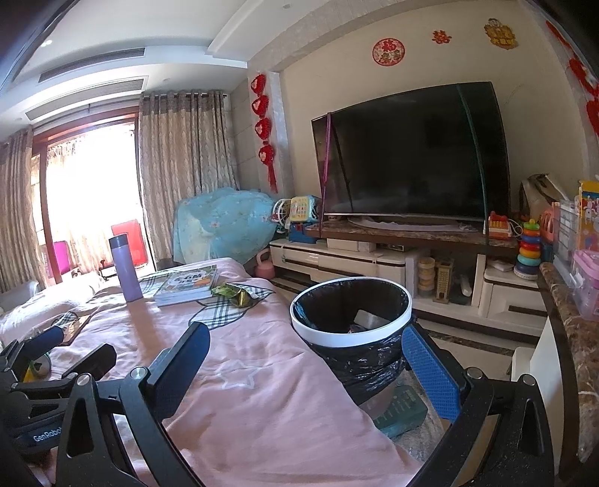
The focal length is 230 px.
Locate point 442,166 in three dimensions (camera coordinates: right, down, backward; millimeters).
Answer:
(649, -423, -881)

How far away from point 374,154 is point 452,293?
0.83 meters

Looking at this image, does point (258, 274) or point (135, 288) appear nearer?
point (135, 288)

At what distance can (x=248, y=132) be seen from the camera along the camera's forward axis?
83.90 inches

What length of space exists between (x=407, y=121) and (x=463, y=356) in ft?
3.61

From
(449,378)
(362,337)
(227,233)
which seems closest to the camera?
(449,378)

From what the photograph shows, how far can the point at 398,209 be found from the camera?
3.749 ft

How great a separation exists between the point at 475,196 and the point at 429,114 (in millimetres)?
442

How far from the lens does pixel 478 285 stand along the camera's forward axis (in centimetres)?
78.5

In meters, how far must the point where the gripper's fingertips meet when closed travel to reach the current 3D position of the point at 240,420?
0.15

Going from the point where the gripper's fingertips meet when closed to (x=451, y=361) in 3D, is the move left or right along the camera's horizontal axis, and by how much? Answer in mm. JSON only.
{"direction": "right", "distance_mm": 56}

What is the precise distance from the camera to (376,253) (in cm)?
115.9

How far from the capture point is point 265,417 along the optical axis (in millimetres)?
185

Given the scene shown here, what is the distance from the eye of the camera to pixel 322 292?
0.43 meters

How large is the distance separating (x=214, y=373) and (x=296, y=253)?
51.90 inches

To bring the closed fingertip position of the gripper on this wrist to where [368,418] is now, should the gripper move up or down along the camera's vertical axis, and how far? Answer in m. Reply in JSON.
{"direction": "down", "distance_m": 0.121}

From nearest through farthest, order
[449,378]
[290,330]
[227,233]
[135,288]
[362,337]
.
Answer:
[449,378], [362,337], [290,330], [135,288], [227,233]

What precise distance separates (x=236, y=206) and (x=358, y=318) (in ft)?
5.46

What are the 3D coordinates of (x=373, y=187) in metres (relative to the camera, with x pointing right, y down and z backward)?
(0.392, -0.389, -1.218)

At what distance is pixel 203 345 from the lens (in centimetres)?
9.8

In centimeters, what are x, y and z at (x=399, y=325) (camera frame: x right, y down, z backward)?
(12.3, 8.9, -27.0)

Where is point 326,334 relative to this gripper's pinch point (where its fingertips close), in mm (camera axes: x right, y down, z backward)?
(27, 60, -144)

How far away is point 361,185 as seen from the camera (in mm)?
1279

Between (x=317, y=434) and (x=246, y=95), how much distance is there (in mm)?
2687

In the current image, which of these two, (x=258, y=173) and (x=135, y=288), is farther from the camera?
(x=258, y=173)

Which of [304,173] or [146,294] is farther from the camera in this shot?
[304,173]

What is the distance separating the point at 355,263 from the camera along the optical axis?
3.930ft
